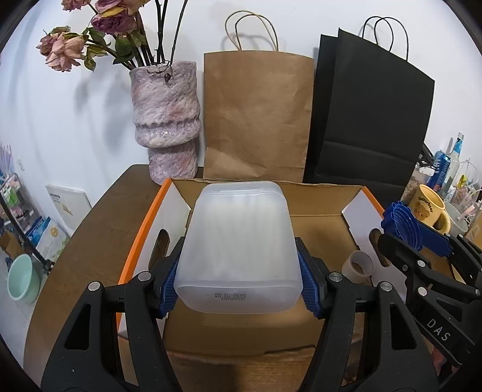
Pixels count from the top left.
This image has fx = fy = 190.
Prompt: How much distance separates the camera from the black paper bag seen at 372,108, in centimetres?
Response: 22.9 cm.

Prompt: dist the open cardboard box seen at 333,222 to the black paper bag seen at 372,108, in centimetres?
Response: 21.1 cm.

